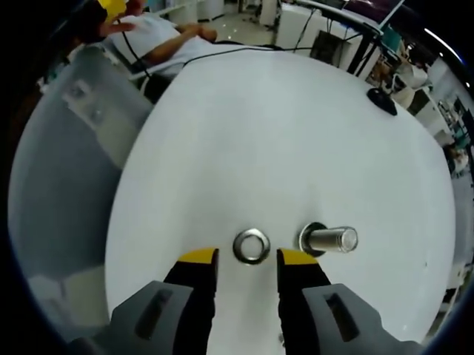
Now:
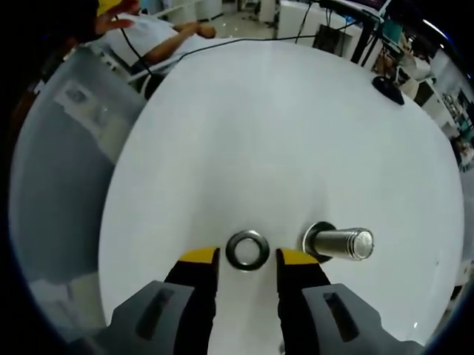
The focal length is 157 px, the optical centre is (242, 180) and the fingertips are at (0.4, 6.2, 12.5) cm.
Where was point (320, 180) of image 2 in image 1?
[314, 185]
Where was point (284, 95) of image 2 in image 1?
[284, 107]
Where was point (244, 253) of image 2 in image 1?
[248, 249]
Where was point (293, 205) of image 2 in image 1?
[290, 207]
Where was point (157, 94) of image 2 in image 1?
[163, 99]
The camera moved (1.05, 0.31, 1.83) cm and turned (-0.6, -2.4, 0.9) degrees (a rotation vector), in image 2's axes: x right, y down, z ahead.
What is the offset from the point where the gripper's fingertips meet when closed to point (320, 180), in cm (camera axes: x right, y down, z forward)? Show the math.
Same point in image 1: (314, 185)
Lens distortion: small
With the camera's turn undone = (314, 185) rotated by (0.6, 2.4, -0.9) degrees = (322, 182)
Parallax in x = 322 - 320 = 2 px, too small to triangulate
Depth by eye ≈ 13.8 cm
Right of the camera ≈ 7.5 cm
Down from the camera ≈ -0.1 cm
Offset = (right, down, depth) - fingertips = (7.5, -0.1, 13.8) - (0.4, 6.2, 12.5) = (7.1, -6.3, 1.3) cm
Is that point where the fingertips would close? no
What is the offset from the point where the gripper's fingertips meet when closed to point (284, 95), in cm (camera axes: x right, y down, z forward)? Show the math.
Same point in image 1: (284, 107)
Lens distortion: too large to triangulate
Depth by eye ≈ 17.5 cm
Right of the camera ≈ 5.5 cm
Down from the camera ≈ -10.9 cm
Offset = (right, down, depth) - fingertips = (5.5, -10.9, 17.5) - (0.4, 6.2, 12.5) = (5.1, -17.1, 5.0) cm
Is that point where the fingertips would close? no
